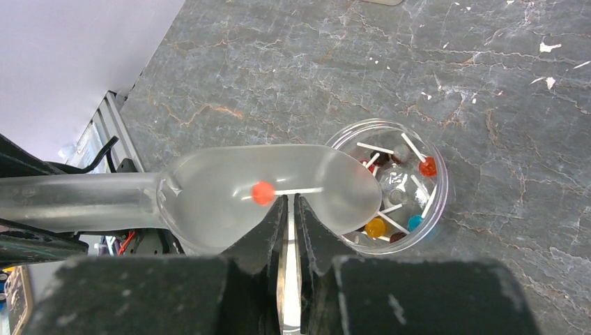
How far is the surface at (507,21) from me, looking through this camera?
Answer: 21.4 cm
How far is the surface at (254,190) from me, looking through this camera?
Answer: 16.9 cm
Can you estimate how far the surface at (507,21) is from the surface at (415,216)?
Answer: 15.5 cm
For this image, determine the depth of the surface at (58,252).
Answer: 14.3 cm
